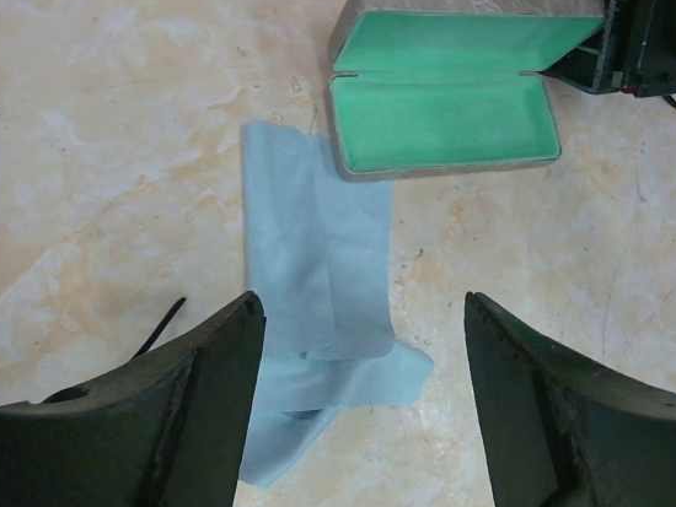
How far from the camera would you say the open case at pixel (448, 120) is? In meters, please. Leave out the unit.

0.322

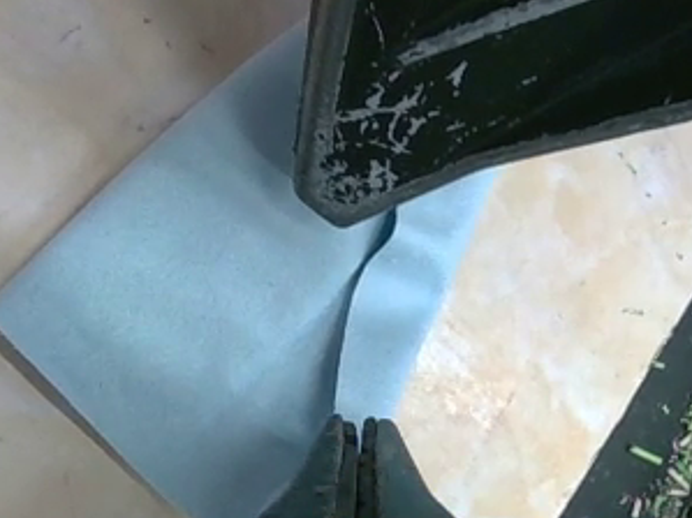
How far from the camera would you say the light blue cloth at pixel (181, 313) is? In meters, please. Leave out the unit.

0.156

